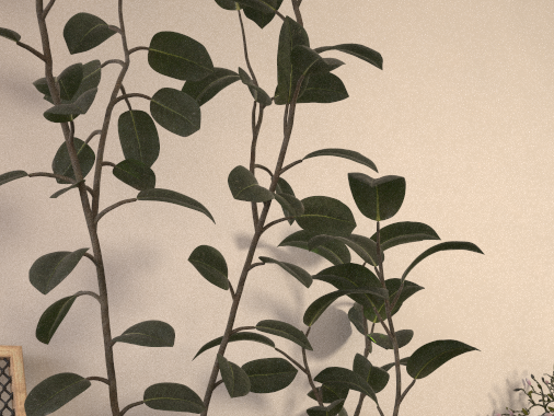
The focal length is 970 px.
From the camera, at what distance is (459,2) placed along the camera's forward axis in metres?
3.63

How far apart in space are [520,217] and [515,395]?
66cm

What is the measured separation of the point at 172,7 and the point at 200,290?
823 mm

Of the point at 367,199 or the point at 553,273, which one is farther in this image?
the point at 553,273

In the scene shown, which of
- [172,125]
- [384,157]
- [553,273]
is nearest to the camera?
[172,125]

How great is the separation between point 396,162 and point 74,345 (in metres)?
1.33

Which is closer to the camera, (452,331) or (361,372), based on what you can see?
(361,372)

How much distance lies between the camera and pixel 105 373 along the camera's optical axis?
2458 millimetres

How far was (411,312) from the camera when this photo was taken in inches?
124

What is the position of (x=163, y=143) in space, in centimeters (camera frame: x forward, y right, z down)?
(273, -32, -18)

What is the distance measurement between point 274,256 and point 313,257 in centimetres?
15

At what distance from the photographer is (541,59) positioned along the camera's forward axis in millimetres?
3851

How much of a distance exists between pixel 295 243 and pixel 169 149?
0.45m

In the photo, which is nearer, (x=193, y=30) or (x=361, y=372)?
(x=361, y=372)

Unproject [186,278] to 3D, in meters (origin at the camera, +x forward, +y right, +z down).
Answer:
(2.67, -0.25, 0.19)

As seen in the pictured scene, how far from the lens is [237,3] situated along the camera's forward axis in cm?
234

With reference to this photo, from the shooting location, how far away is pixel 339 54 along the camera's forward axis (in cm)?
322

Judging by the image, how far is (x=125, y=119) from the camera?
7.00ft

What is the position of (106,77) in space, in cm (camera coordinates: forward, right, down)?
(268, -46, -35)

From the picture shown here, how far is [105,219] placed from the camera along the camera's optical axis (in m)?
2.57

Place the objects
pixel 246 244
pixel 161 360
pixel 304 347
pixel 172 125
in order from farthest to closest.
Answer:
1. pixel 246 244
2. pixel 161 360
3. pixel 304 347
4. pixel 172 125

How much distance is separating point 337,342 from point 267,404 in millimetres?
332

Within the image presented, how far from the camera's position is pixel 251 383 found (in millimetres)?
2174
